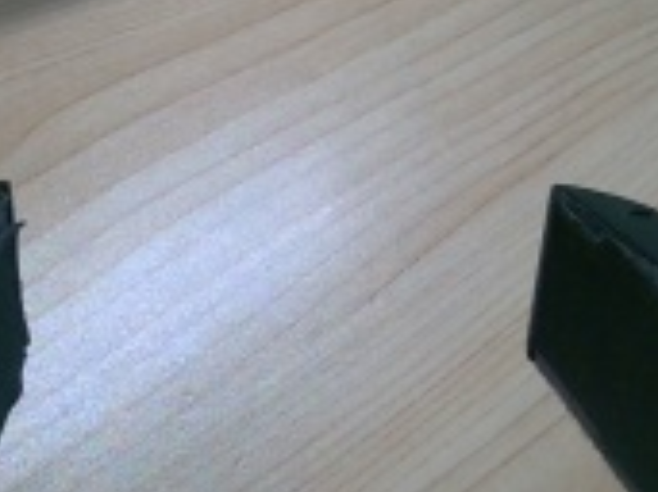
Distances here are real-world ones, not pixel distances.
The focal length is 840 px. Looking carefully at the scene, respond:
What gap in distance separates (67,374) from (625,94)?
18.6 centimetres

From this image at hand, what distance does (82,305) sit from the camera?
0.162 m

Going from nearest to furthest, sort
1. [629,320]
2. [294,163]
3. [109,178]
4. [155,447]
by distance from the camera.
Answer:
1. [629,320]
2. [155,447]
3. [109,178]
4. [294,163]

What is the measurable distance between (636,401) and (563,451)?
10.1cm

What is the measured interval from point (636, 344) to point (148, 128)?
12.9cm

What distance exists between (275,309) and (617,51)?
153 millimetres

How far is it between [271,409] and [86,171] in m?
0.065

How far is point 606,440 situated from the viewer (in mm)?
98

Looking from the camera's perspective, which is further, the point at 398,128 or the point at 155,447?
the point at 398,128

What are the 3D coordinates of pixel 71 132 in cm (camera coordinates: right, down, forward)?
(-5.8, -2.5, 18.2)

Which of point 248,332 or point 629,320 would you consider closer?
point 629,320

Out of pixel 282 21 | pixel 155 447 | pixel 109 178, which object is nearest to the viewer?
pixel 155 447

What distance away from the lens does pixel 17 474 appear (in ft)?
0.465

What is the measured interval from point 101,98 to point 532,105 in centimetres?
12.1

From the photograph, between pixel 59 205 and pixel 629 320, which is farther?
pixel 59 205

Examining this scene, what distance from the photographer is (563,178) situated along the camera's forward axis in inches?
9.09

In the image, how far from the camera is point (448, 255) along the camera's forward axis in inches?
7.99

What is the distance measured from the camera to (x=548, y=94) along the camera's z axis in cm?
24.6

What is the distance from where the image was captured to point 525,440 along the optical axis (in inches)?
7.26

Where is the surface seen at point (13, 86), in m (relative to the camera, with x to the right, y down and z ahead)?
(-0.072, -0.036, 0.182)

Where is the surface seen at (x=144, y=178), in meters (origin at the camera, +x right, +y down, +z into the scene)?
(-0.041, -0.015, 0.183)

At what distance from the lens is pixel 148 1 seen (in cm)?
21.0

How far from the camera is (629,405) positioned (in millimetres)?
93
